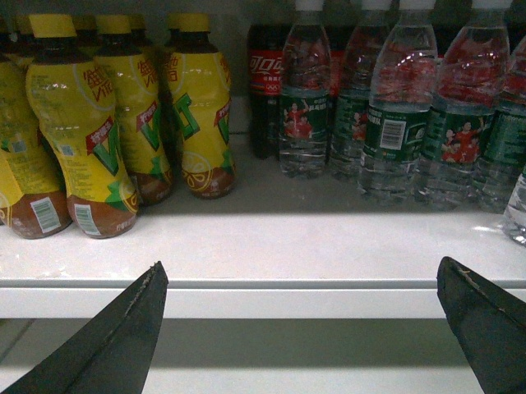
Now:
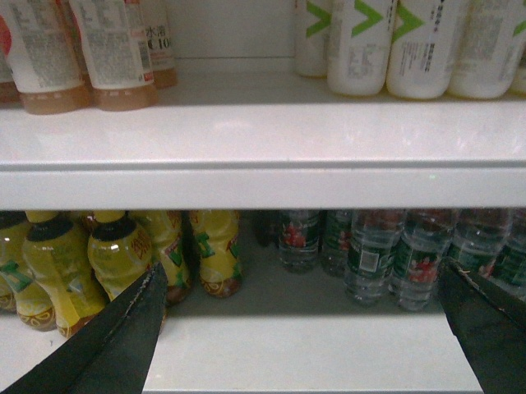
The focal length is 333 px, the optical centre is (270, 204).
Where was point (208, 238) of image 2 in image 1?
[190, 103]
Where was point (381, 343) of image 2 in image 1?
[409, 237]
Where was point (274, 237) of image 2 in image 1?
[273, 147]
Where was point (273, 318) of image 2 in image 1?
[272, 215]
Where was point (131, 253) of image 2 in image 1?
[83, 87]
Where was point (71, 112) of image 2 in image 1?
out of view
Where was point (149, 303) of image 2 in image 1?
on the gripper
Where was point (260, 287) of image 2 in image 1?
[256, 190]
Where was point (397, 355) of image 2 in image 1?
[430, 247]
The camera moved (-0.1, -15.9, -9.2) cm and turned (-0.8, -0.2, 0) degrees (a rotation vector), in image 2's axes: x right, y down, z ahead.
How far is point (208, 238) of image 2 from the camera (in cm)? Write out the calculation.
In image 1: (190, 103)
Lens distortion: small
With the camera's turn undone = (190, 103) rotated by (0.8, 0.2, 0) degrees = (191, 98)
Parallax in y = 98 - 238 = -140 px
Pixels from centre = 98 - 204 = -106 px
Depth = (focal length * move down - pixels from centre * move ahead) / parallax = (333 * (-15.9) - (-106) * (-9.2)) / (-140) = (-5294.7 - 975.2) / (-140) = -6269.9 / (-140) = 44.8 cm
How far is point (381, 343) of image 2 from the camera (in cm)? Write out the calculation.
In image 1: (409, 237)
Lens distortion: small
With the camera's turn undone = (409, 237) rotated by (0.8, 0.2, 0) degrees = (410, 232)
Parallax in y = 232 - 343 = -111 px
Pixels from centre = 232 - 204 = 28 px
Depth = (focal length * move down - pixels from centre * move ahead) / parallax = (333 * (-15.9) - 28 * (-9.2)) / (-111) = (-5294.7 - (-257.6)) / (-111) = -5037.1 / (-111) = 45.4 cm
